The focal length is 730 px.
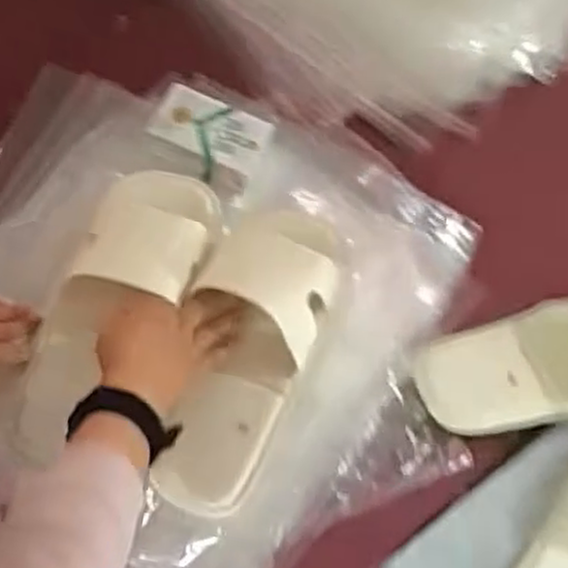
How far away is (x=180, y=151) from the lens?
2.255 ft

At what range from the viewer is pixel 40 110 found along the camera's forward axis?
69.1cm

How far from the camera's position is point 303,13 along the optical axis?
77.4cm

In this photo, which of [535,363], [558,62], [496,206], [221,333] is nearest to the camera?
[221,333]

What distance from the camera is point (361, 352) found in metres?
0.656

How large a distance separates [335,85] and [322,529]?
1.414 ft

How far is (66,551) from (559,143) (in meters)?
0.747

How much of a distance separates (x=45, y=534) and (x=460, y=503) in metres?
0.415

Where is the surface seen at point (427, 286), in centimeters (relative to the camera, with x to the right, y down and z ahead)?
(12.7, 0.0, 69.0)

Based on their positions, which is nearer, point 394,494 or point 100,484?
point 100,484

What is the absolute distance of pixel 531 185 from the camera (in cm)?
93.4

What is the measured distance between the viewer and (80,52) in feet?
2.589

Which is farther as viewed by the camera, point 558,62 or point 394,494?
point 558,62

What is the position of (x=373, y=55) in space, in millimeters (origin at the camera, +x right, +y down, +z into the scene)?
(95, -243, 776)

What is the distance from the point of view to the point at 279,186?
693 mm

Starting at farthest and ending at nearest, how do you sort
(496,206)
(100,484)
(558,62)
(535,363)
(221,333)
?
(496,206) > (558,62) > (535,363) > (221,333) > (100,484)

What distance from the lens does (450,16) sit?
78.1 cm

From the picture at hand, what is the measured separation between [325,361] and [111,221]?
0.222 meters

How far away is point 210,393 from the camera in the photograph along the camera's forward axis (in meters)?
0.607

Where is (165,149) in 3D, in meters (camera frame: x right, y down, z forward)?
(-0.114, -0.129, 0.688)

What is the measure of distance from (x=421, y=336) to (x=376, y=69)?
0.288 meters

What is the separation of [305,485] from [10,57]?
56.0 centimetres
